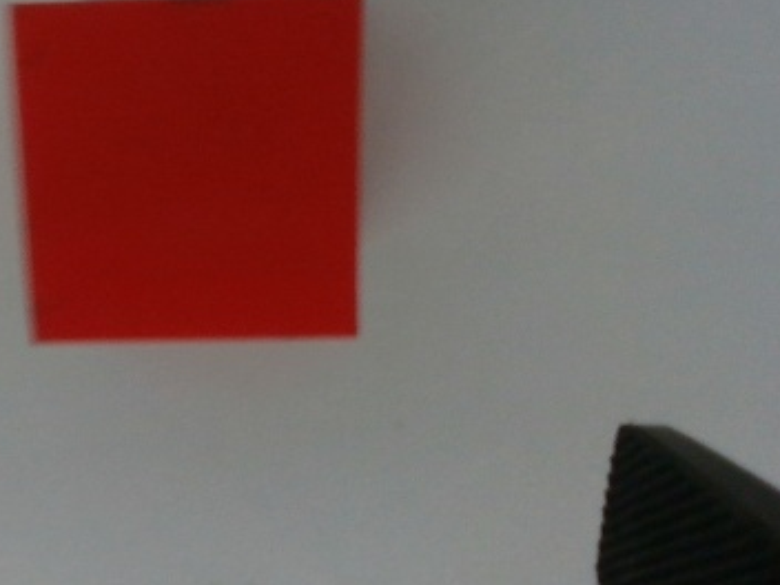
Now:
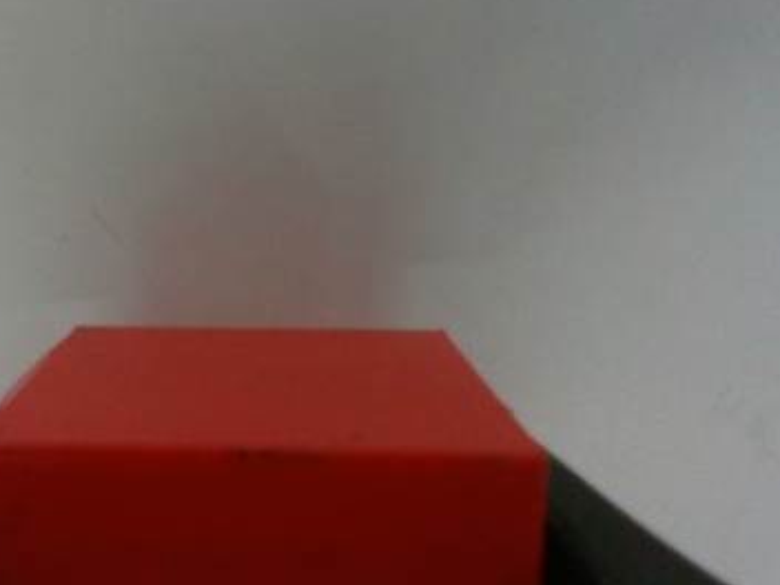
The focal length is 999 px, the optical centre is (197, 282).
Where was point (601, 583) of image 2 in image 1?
on the gripper
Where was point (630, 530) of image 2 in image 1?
on the gripper
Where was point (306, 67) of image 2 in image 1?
out of view
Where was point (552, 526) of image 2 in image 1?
on the gripper
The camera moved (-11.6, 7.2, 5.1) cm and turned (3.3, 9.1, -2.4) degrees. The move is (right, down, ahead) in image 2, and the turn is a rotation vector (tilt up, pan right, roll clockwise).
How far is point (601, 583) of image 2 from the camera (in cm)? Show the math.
Same point in image 1: it moves with the camera, so can't triangulate
Depth ~ 9.2 cm
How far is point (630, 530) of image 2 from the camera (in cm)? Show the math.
Same point in image 1: it moves with the camera, so can't triangulate
Depth ~ 10.4 cm
